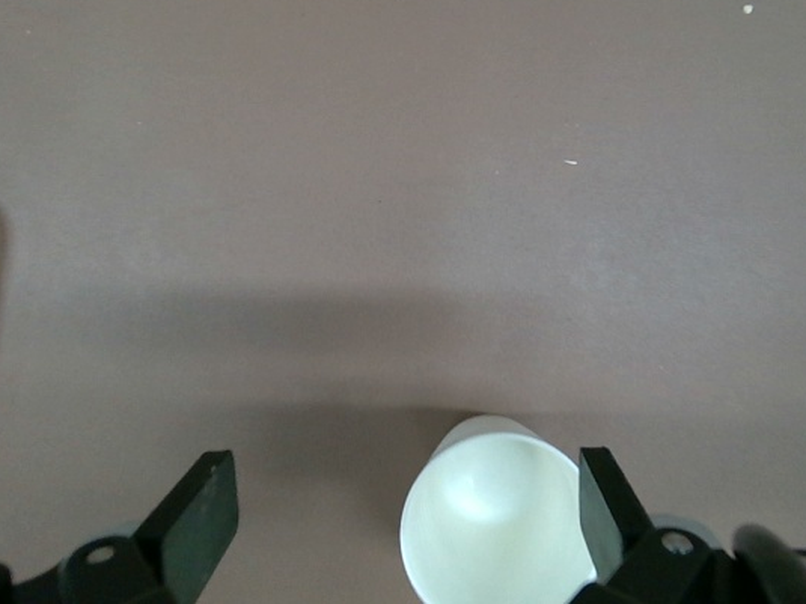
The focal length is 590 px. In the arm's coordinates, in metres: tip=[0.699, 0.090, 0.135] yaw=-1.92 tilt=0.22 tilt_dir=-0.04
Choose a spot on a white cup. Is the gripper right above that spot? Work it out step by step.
White cup: pixel (490, 517)
Going straight down, the gripper lands at: (440, 385)
Gap right in the image ~ 0.024 m
Gap up in the image ~ -0.065 m
Image right, in the arm's axes = (cos(yaw), sin(yaw)) = (cos(-1.92), sin(-1.92)) = (-0.342, -0.940)
Image up, in the arm's axes = (-sin(yaw), cos(yaw)) = (0.940, -0.342)
Move = gap right * image right + gap up * image up = 0.024 * (-0.342, -0.940) + (-0.065) * (0.940, -0.342) = (-0.069, 0.000) m
Goal = tip + move = (0.699, 0.090) + (-0.069, 0.000) = (0.630, 0.090) m
Distance to move = sqrt((-0.069)**2 + 0.000**2) = 0.069 m
Lined up (within 0.02 m)? 0.069 >= 0.02, so no
